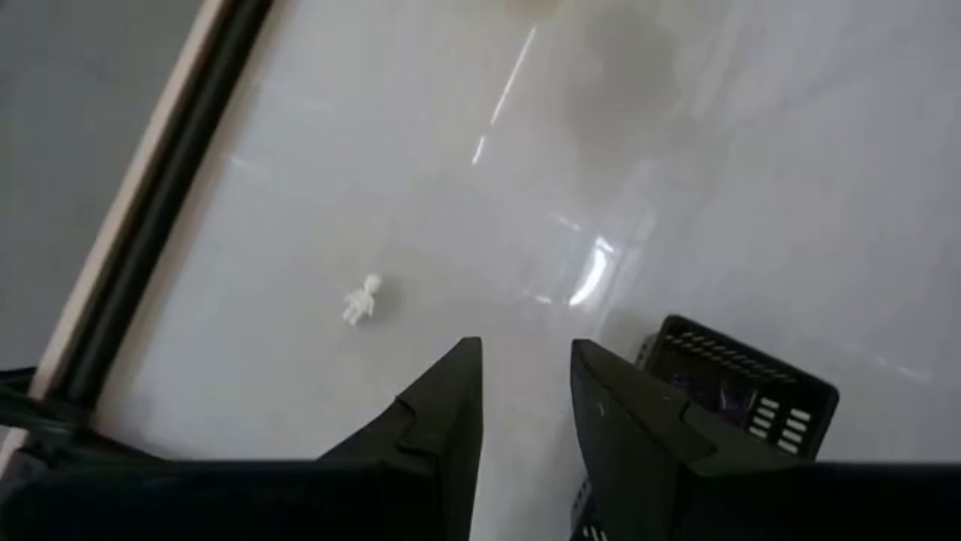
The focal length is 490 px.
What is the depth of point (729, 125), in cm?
33.6
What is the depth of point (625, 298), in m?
0.330
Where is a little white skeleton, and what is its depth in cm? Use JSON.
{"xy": [358, 301], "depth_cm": 31.7}
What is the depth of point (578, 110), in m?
0.332
